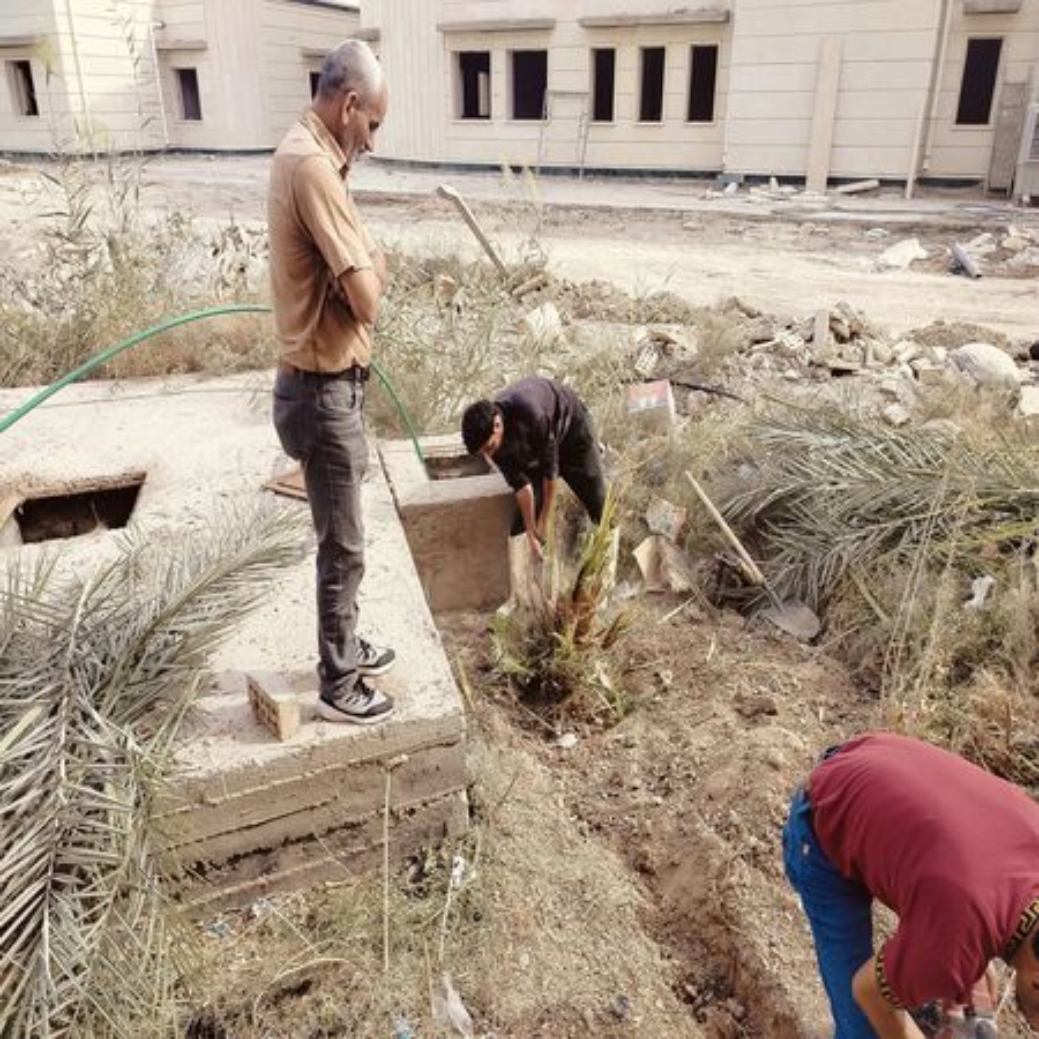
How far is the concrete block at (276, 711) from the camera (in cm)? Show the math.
Edges: (261, 673), (286, 740)
Physical span: about 18.9 cm
Span in pixels = sqrt((286 - 261)^2 + (740 - 673)^2) = 72 px
Focal length: about 910 px
Distance = focal length * physical span / span in pixels = 910 * 18.9 / 72 = 238.9 cm
